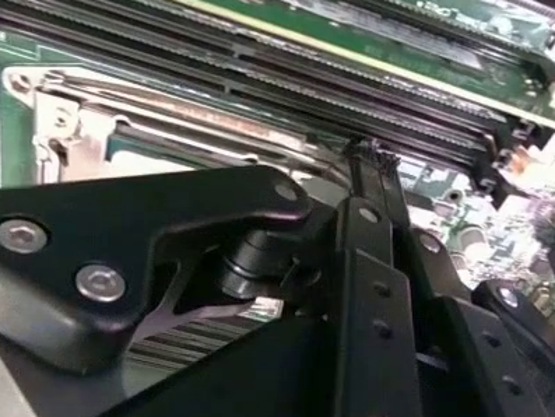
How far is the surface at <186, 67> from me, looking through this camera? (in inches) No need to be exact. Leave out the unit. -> 6
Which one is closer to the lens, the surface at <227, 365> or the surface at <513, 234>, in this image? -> surface at <227, 365>
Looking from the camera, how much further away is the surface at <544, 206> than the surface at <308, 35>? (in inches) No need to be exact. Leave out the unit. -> 2
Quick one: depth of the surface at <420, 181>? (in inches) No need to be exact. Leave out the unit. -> 6
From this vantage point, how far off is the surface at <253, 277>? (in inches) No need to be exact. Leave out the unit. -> 5
